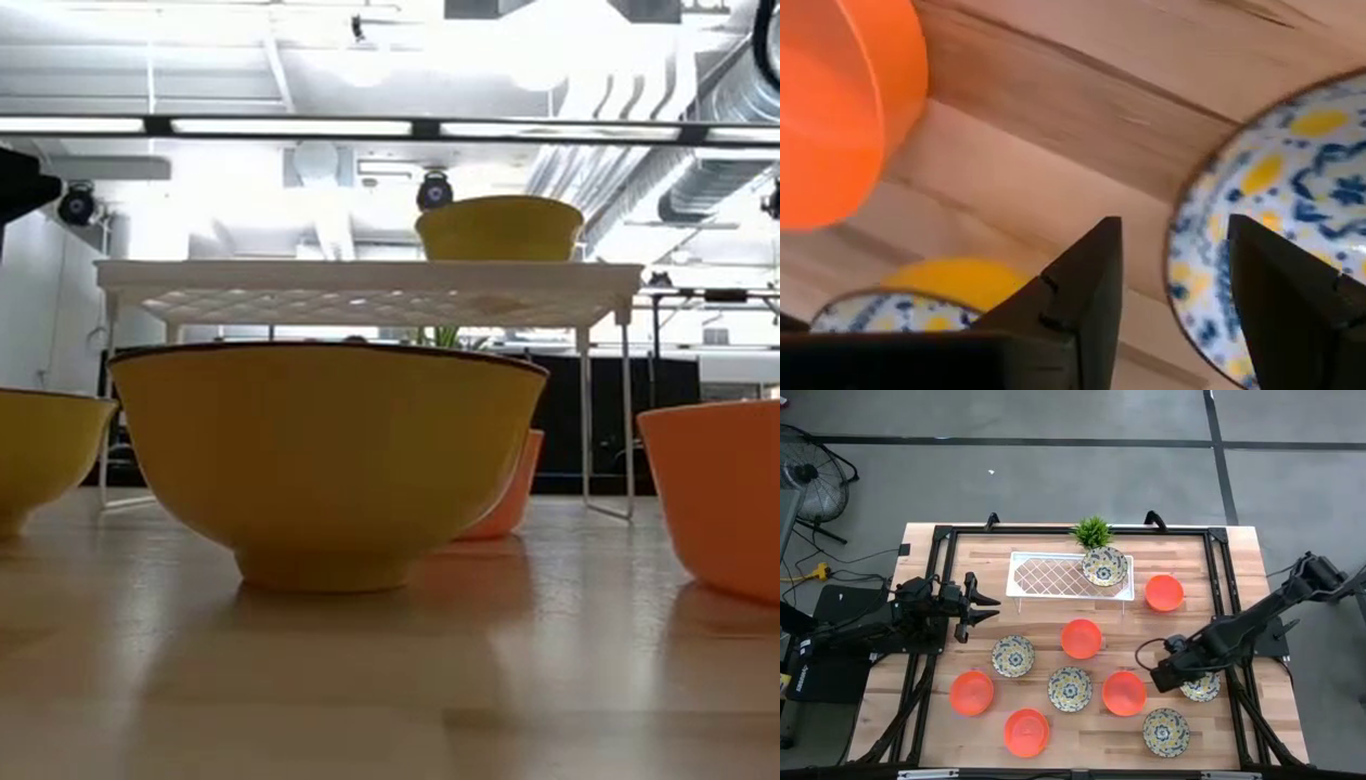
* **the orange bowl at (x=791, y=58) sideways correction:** Left 15.0 cm.
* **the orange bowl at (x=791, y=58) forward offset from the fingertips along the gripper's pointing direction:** 8.8 cm.
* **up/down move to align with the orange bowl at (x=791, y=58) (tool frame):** Up 2.8 cm.
